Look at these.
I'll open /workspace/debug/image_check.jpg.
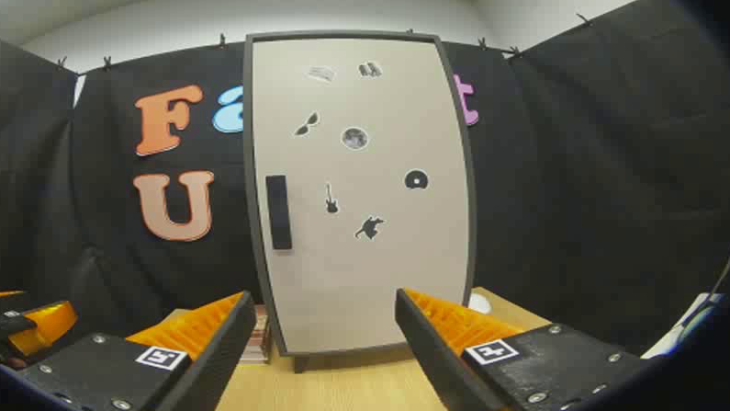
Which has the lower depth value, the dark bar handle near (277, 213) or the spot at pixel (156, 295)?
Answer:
The dark bar handle near (277, 213).
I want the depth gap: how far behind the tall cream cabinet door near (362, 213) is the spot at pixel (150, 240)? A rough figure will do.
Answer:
Approximately 37 cm.
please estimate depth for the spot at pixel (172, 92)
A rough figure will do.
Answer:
Approximately 77 cm.
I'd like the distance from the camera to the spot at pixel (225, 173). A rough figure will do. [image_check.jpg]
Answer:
Approximately 94 cm.
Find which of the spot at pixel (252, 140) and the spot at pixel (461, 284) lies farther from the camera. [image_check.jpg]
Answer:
The spot at pixel (461, 284).
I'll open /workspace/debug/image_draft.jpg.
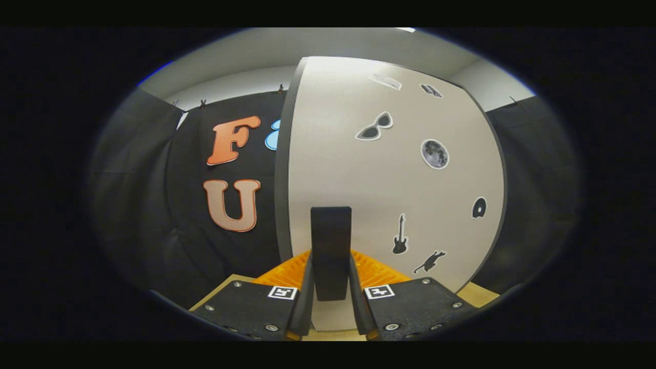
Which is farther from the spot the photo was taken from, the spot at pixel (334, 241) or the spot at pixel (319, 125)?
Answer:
The spot at pixel (319, 125).
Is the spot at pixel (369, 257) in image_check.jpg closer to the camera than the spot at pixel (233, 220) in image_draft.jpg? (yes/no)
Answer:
Yes.
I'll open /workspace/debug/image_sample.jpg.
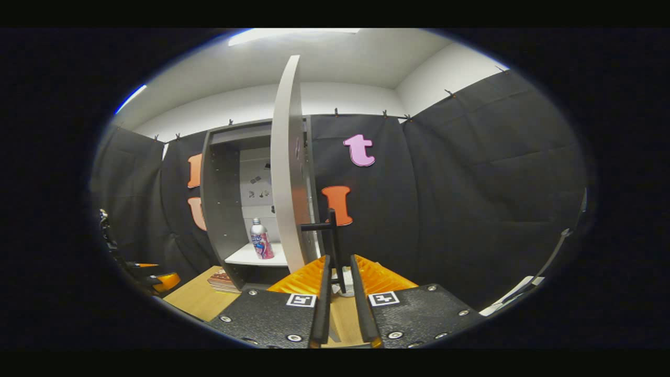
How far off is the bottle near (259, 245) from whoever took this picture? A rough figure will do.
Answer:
Approximately 51 cm.
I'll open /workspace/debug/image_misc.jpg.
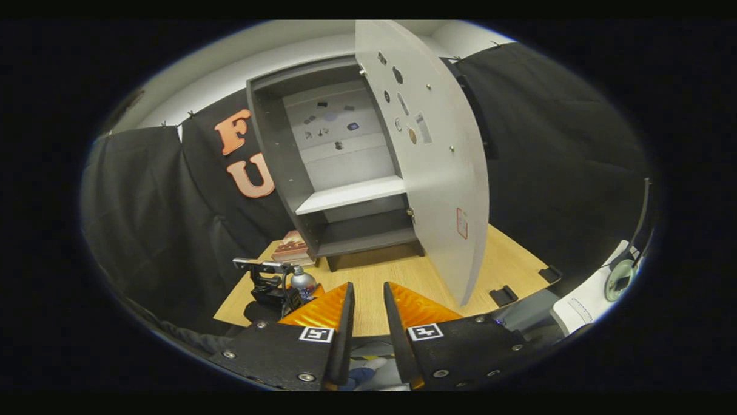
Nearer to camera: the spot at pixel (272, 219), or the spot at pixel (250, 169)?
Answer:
The spot at pixel (250, 169).
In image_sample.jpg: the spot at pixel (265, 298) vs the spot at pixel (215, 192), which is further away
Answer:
The spot at pixel (215, 192).
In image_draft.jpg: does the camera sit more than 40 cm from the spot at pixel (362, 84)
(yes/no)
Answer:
No.
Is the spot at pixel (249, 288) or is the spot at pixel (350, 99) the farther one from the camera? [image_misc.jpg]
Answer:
The spot at pixel (350, 99).
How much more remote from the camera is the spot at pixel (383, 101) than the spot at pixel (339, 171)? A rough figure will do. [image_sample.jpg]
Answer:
Approximately 14 cm.
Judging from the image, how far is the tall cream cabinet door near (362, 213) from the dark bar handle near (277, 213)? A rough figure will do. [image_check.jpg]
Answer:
Approximately 14 cm.
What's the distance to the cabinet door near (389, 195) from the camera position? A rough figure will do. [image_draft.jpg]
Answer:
Approximately 17 cm.
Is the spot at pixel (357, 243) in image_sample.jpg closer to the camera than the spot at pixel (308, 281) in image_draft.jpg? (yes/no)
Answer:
No.
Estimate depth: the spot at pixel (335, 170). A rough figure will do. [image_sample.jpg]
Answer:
Approximately 90 cm.
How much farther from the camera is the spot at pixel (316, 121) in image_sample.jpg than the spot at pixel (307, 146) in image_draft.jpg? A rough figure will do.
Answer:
72 cm.
